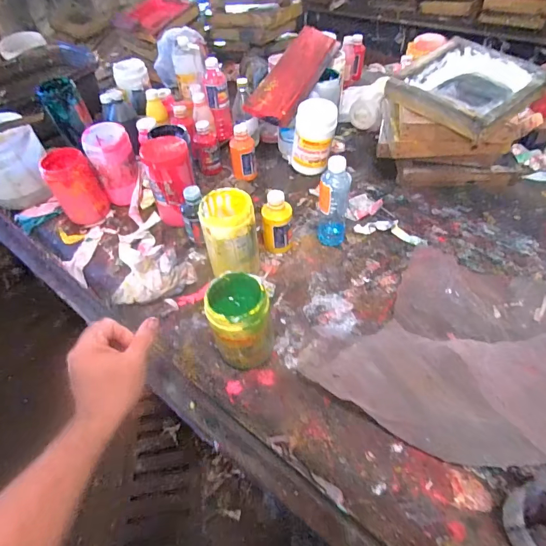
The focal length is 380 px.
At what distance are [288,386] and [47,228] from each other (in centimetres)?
70.7

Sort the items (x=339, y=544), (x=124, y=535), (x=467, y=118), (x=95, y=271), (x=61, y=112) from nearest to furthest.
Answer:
(x=339, y=544)
(x=467, y=118)
(x=95, y=271)
(x=61, y=112)
(x=124, y=535)

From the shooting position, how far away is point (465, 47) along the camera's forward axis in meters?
0.893

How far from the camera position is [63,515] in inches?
14.66

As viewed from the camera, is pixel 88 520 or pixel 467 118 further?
pixel 88 520

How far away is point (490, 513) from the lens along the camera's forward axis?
0.479 metres

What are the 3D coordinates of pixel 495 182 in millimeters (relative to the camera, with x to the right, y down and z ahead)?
(530, -216, 907)

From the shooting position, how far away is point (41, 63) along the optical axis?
131.4 cm

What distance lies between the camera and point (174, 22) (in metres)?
1.355

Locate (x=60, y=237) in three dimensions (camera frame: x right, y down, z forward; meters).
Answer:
(-0.492, -0.082, 0.881)

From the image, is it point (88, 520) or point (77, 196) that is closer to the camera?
point (77, 196)

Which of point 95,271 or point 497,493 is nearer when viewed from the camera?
point 497,493

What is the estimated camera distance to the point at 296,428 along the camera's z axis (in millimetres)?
567

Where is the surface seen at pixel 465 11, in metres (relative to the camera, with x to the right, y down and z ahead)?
(0.825, -1.117, 1.629)

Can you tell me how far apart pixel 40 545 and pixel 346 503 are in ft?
1.161

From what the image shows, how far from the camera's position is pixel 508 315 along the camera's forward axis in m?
0.669

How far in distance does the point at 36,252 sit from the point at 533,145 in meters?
1.239

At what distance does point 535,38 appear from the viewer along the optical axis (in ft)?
4.974

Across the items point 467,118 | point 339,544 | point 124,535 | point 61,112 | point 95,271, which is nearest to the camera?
point 339,544

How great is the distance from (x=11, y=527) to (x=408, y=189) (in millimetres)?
915

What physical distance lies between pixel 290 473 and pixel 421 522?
0.173 meters

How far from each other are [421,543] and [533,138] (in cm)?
95.5

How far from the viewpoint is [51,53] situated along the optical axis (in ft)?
4.317
